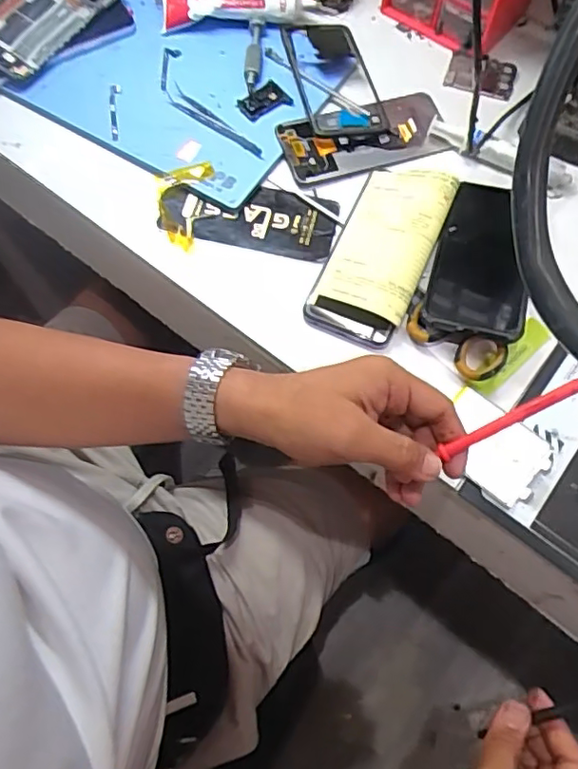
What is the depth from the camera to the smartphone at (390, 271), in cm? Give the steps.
Edges: (413, 169), (341, 338)
True span parallel to the image plane: about 15.3 cm
Apparent span = sqrt((413 - 341)^2 + (338 - 169)^2) = 184 px
Focal length: about 590 px
Distance = focal length * true span / apparent span = 590 * 15.3 / 184 = 49.1 cm
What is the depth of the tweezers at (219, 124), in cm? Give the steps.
Edges: (180, 98), (262, 157)
True span parallel to the image plane: about 9.4 cm
Apparent span = sqrt((262 - 180)^2 + (157 - 98)^2) = 101 px
Distance = focal length * true span / apparent span = 590 * 9.4 / 101 = 54.9 cm
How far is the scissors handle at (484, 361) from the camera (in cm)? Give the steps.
Edges: (454, 358), (506, 358)
True span parallel to the image plane: about 4.1 cm
Apparent span = 506 - 454 = 52 px
Distance = focal length * true span / apparent span = 590 * 4.1 / 52 = 46.5 cm
